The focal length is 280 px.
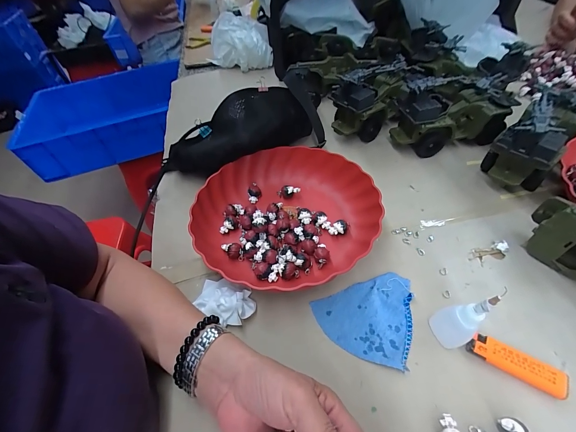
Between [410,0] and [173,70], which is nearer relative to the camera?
[410,0]

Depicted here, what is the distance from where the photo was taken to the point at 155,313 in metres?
0.28

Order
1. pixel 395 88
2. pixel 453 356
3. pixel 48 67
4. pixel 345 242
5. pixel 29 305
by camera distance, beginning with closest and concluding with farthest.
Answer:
pixel 29 305 → pixel 453 356 → pixel 345 242 → pixel 395 88 → pixel 48 67

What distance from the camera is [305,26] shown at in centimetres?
61.3

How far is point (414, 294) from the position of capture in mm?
321

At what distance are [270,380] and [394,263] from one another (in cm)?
20.9

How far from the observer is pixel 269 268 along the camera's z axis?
13.51 inches

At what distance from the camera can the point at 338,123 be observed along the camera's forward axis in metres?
0.49

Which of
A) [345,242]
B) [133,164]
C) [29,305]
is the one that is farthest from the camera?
[133,164]

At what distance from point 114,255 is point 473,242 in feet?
1.48

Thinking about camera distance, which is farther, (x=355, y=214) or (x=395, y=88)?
(x=395, y=88)

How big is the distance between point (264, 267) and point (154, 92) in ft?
3.47

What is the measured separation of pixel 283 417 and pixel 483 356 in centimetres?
21.0

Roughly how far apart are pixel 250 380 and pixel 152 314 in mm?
128

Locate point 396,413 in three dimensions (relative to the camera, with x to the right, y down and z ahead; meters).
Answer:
(0.098, 0.180, 0.254)

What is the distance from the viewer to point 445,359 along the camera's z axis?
0.28 metres

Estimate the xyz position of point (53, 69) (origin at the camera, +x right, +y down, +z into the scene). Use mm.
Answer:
(-1540, -965, 1834)

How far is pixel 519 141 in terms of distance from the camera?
37.2 centimetres

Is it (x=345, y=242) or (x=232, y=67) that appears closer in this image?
(x=345, y=242)

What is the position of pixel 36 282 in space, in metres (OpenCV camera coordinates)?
(-0.185, 0.049, 0.204)

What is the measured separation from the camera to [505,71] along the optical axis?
0.47 metres

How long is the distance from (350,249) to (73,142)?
0.90 m

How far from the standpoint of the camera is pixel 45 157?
80.7cm
